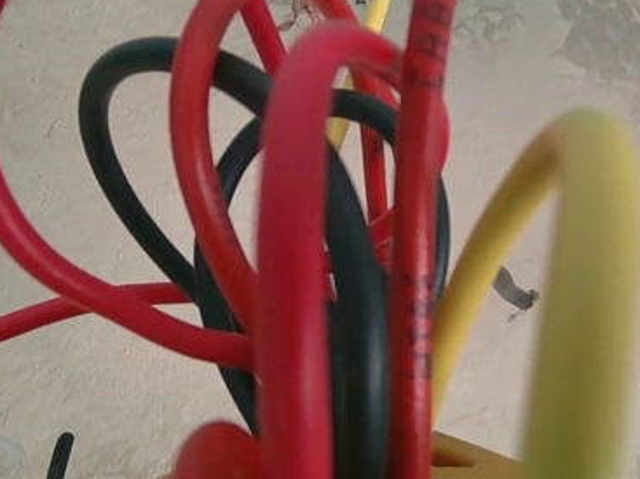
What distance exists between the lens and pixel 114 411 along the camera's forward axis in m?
0.21

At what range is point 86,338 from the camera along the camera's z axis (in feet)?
0.69

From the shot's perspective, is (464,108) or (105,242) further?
(464,108)

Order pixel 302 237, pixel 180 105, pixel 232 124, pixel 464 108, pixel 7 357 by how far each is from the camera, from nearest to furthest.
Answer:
pixel 302 237 < pixel 180 105 < pixel 7 357 < pixel 232 124 < pixel 464 108

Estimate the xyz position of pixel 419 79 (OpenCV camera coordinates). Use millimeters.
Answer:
(10, -16, 67)

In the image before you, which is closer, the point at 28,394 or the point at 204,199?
the point at 204,199

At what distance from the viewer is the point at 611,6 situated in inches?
15.41

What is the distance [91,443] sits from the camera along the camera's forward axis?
20.5 centimetres

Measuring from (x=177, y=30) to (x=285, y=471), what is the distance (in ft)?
0.74

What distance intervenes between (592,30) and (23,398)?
340 millimetres

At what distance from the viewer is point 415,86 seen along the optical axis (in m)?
0.07

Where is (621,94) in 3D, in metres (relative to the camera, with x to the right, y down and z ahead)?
(0.170, -0.082, 0.374)

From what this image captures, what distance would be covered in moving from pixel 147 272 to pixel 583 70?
26.4cm

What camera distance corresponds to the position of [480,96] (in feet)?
1.05

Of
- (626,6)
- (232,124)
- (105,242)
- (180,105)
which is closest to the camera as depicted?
(180,105)

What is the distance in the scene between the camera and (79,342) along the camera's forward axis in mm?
210

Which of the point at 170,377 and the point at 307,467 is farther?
the point at 170,377

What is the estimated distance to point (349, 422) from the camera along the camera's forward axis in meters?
0.07

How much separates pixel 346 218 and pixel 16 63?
0.19 metres

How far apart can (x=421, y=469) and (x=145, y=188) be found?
18.3cm

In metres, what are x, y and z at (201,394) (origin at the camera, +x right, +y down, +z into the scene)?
(-0.038, 0.050, 0.224)

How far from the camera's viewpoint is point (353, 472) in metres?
0.07
